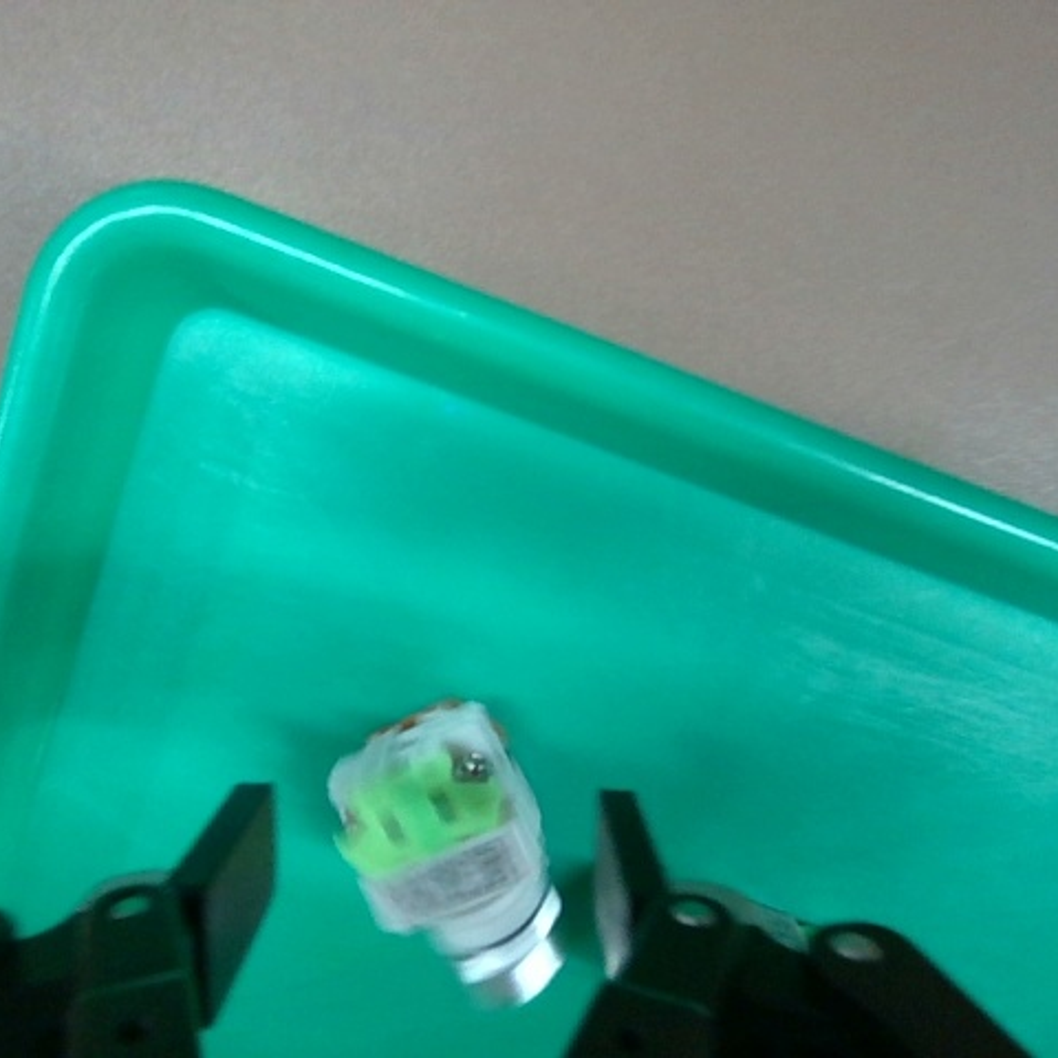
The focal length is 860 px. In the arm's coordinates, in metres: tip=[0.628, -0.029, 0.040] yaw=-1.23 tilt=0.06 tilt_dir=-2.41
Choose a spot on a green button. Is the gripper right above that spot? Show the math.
Green button: at (446, 843)
Where the gripper would land: (436, 828)
Error right in the picture ≈ 0.002 m
Error up in the picture ≈ -0.003 m
Picture right, in the arm's axes = (cos(yaw), sin(yaw)) = (cos(-1.23), sin(-1.23)) = (0.334, -0.942)
Picture up, in the arm's axes = (-sin(yaw), cos(yaw)) = (0.942, 0.334)
Move = error right × picture right + error up × picture up = 0.002 × (0.334, -0.942) + (-0.003) × (0.942, 0.334) = (-0.002, -0.003) m
New position = tip + move = (0.628, -0.029) + (-0.002, -0.003) = (0.626, -0.032) m
Length of the move = √((-0.002)² + (-0.003)²) = 0.004 m
Lined up (within 0.02 m)? 0.004 < 0.02, so yes
